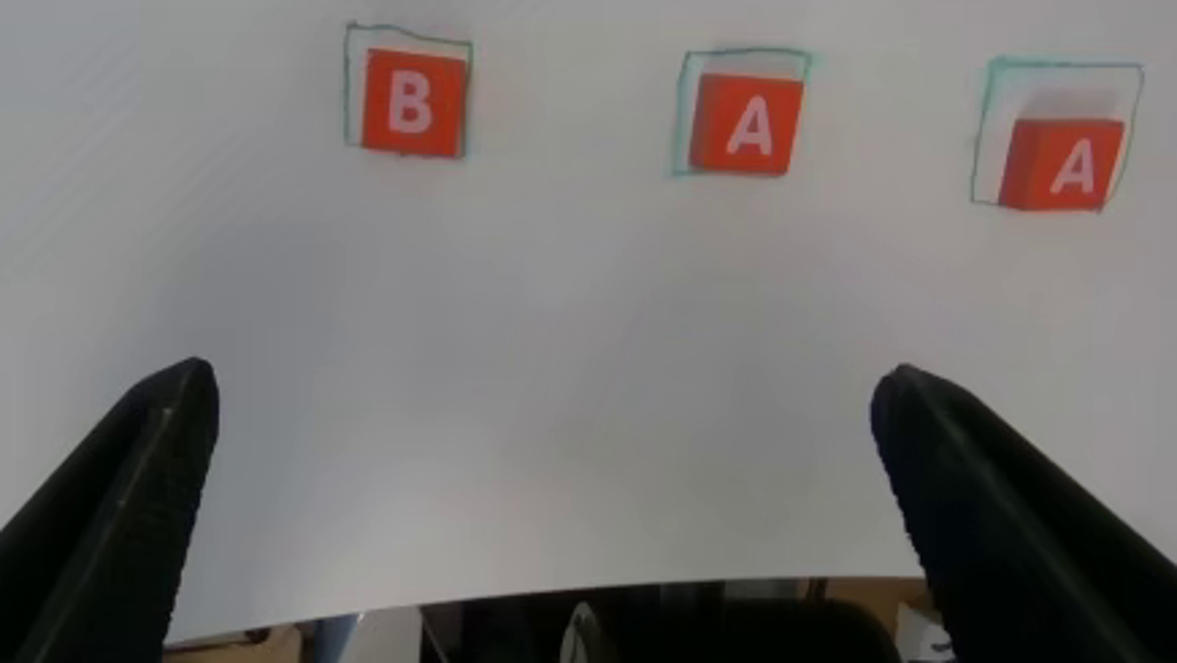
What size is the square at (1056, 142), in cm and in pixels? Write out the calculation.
Real span ≈ 5.0 cm
Edge pixels: (1054, 208), (1060, 59)
Span in the image = √((1060 - 1054)² + (208 - 59)²) = 149 px
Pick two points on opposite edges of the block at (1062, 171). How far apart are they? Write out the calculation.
Real span ≈ 3.0 cm
Edge pixels: (1062, 120), (1062, 209)
Span in the image = 209 - 120 = 89 px
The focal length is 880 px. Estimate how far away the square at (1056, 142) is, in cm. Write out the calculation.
Distance from the camera = focal length · real span / span in the image = 880 · 5.0 / 149 = 29.5 cm
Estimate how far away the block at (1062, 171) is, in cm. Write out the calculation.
Distance from the camera = focal length · real span / span in the image = 880 · 3.0 / 89 = 29.7 cm
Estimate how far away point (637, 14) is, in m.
0.277
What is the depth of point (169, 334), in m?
0.304
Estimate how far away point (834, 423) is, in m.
0.343
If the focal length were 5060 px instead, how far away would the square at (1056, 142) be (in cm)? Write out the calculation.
Distance from the camera = focal length · real span / span in the image = 5060 · 5.0 / 149 = 169.8 cm
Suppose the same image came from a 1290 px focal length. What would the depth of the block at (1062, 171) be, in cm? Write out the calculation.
Distance from the camera = focal length · real span / span in the image = 1290 · 3.0 / 89 = 43.5 cm
